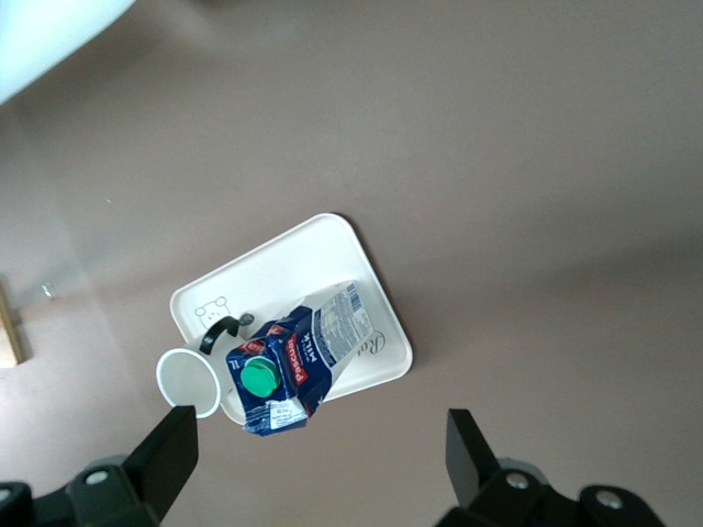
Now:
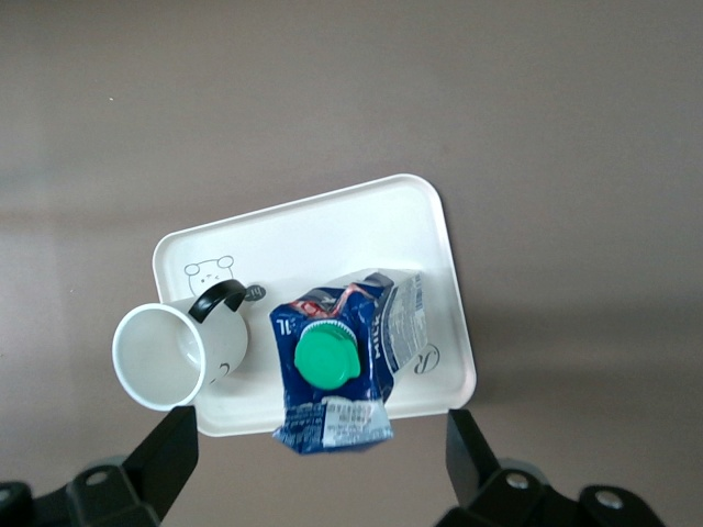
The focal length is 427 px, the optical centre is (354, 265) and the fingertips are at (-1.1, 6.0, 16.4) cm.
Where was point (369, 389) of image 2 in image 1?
[286, 393]
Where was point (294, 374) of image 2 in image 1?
[246, 391]
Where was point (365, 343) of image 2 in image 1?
[279, 366]
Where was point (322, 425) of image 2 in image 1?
[269, 417]
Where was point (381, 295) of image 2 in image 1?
[296, 326]
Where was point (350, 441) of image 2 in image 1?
[285, 424]
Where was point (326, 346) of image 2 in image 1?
[255, 374]
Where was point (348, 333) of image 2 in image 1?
[268, 362]
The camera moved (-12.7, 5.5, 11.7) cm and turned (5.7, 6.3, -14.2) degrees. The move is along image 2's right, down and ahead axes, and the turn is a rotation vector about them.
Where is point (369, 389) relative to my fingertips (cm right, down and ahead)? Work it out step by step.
Same point in image 1: (286, 393)
Lens distortion: small
Without the rotation = (286, 393) rotated by (-5.7, -6.3, 14.2) degrees = (197, 417)
Parallax in x = 197 - 369 = -172 px
Pixels from centre = 197 - 354 = -157 px
Depth = (focal length * move right - pixels from centre * move ahead) / parallax = (427 * (-12.7) - (-157) * 11.7) / (-172) = (-5422.9 - (-1836.9)) / (-172) = -3586 / (-172) = 20.8 cm
Right of the camera = (x - centre x) * depth / focal length = (369 - 354) * 20.8 / 427 = 0.7 cm
Down from the camera = (y - centre y) * depth / focal length = (389 - 265) * 20.8 / 427 = 6.0 cm
Offset = (right, down, depth) - fingertips = (0.7, 6.0, 20.8) - (-1.1, 6.0, 16.4) = (1.8, 0.0, 4.4) cm
If I closed now, would that point be between the fingertips? no
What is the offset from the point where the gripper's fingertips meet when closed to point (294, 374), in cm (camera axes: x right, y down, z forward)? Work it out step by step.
Same point in image 1: (246, 391)
Lens distortion: small
Without the rotation = (246, 391) rotated by (-5.7, -6.3, 14.2) degrees = (155, 405)
Parallax in x = 155 - 294 = -139 px
Pixels from centre = 155 - 354 = -199 px
Depth = (focal length * move right - pixels from centre * move ahead) / parallax = (427 * (-12.7) - (-199) * 11.7) / (-139) = (-5422.9 - (-2328.3)) / (-139) = -3094.6 / (-139) = 22.3 cm
Right of the camera = (x - centre x) * depth / focal length = (294 - 354) * 22.3 / 427 = -3.1 cm
Down from the camera = (y - centre y) * depth / focal length = (374 - 265) * 22.3 / 427 = 5.7 cm
Offset = (right, down, depth) - fingertips = (-3.1, 5.7, 22.3) - (-1.1, 6.0, 16.4) = (-2.0, -0.3, 5.9) cm
If I closed now, would that point be between the fingertips? no
